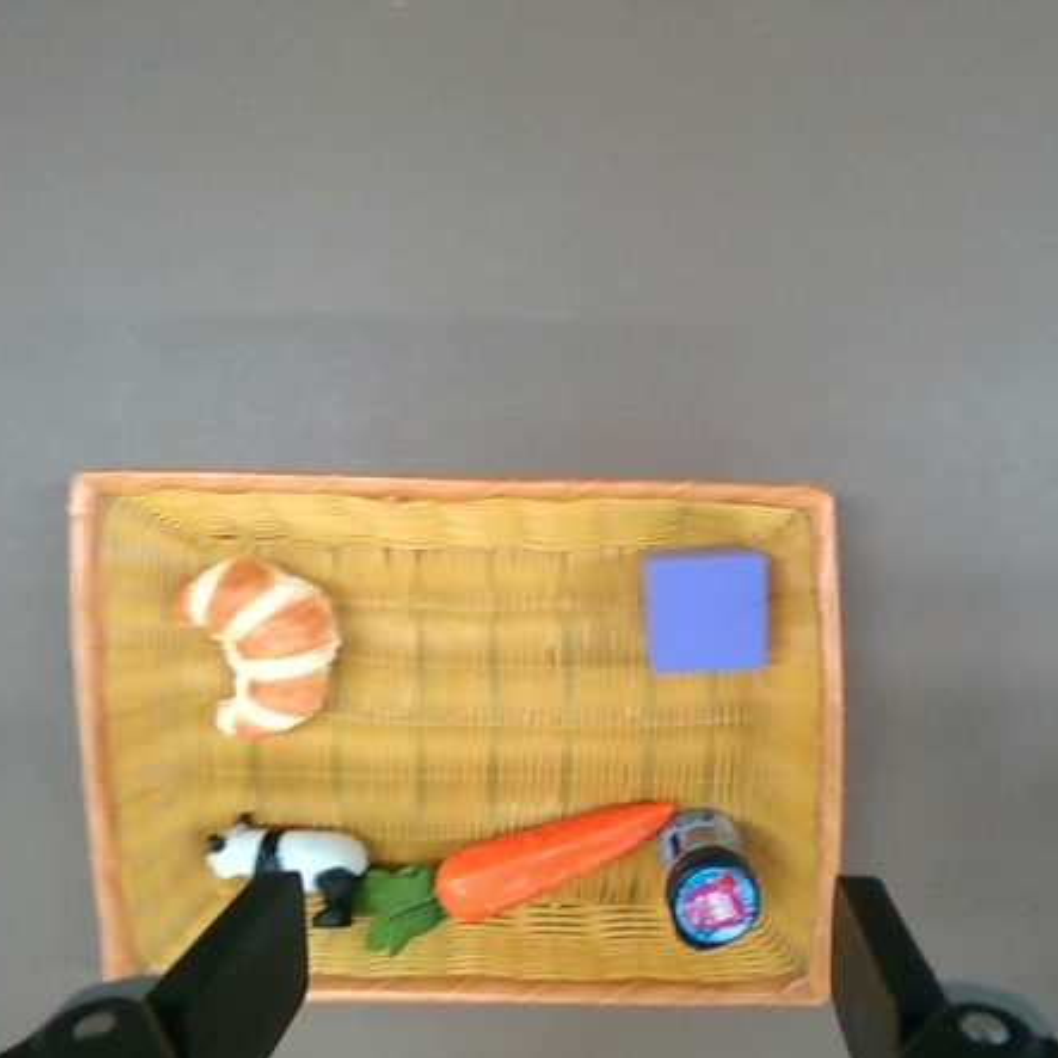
1. Loading items starting from the right side of the image, is the blue cube seen at (705, 595) loaded before or after the croissant seen at (271, 619)?
before
2. Moving from the blue cube seen at (705, 595) to the croissant seen at (271, 619), does the horizontal pixel coordinate increase?
no
